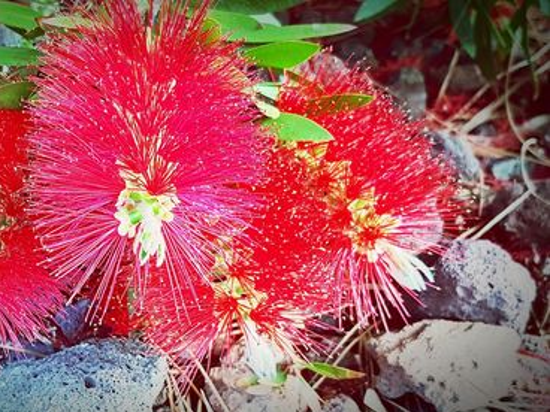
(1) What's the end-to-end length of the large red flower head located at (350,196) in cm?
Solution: 10.5 cm
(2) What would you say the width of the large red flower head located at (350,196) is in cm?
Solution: 7.4 cm
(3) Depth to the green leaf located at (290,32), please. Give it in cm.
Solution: 47.3 cm
